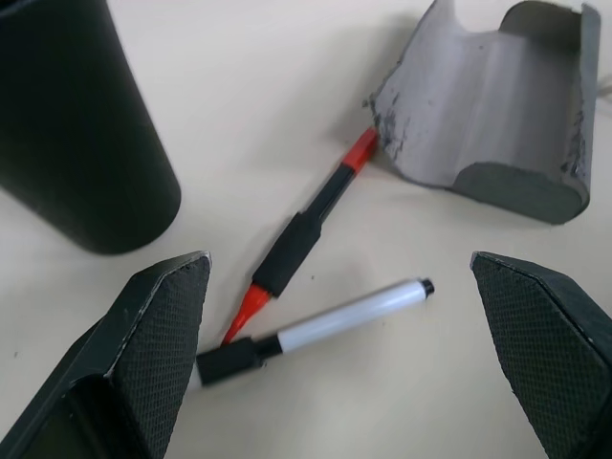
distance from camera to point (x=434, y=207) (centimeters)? 18cm.
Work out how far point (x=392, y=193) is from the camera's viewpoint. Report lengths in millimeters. 189mm.
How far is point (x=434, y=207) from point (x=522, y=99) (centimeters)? 10cm.
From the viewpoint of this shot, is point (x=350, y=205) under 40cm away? Yep.
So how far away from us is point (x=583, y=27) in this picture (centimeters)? 21cm.
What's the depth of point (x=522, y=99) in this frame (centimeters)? 22cm.
